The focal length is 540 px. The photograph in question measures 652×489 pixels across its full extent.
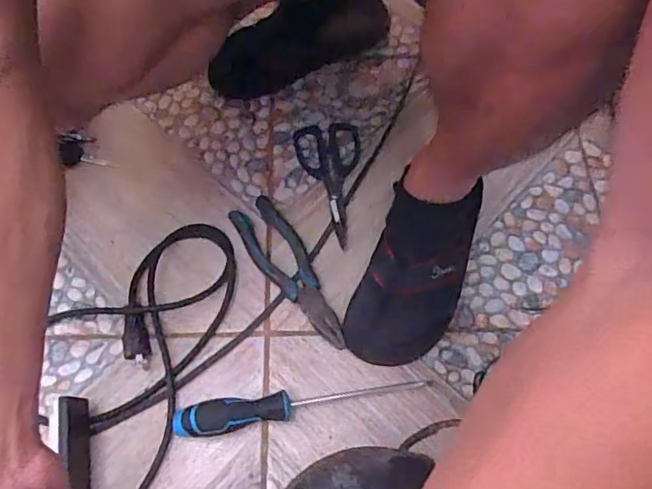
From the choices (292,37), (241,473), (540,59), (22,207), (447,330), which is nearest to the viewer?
(540,59)

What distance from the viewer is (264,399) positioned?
0.54m

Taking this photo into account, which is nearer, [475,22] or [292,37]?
[475,22]

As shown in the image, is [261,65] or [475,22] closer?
[475,22]

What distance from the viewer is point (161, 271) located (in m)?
0.62

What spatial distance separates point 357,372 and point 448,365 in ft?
0.32

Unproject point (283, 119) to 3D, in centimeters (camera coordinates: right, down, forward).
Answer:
(-5.6, -16.8, 72.9)

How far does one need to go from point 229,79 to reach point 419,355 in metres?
0.46

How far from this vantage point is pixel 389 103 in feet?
2.40

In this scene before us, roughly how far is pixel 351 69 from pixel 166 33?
34.5cm

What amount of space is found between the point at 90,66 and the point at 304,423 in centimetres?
38.2

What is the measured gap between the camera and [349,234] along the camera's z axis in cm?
64.4

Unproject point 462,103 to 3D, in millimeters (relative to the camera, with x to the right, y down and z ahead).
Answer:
(93, -96, 370)

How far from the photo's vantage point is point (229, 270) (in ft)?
1.99

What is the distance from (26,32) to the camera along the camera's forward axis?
0.32 meters

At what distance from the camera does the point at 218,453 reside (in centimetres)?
53.5

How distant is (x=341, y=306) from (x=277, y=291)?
2.95 inches

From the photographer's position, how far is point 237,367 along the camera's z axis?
1.883 feet

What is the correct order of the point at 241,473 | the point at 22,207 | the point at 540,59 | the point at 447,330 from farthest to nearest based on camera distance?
1. the point at 447,330
2. the point at 241,473
3. the point at 22,207
4. the point at 540,59

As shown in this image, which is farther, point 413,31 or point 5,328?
point 413,31

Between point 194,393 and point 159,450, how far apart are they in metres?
0.06

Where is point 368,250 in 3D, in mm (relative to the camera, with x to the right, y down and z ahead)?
(49, 7, 636)

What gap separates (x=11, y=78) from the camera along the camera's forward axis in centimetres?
31.3
